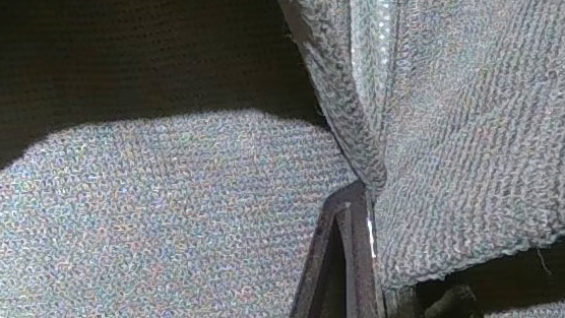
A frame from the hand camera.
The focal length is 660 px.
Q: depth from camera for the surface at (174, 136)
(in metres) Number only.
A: 0.175
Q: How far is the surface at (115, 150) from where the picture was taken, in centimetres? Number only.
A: 17.4
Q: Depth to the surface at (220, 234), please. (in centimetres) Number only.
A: 17.1
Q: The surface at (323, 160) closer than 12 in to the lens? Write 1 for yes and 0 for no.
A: 1
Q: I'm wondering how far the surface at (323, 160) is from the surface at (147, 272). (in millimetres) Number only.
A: 54
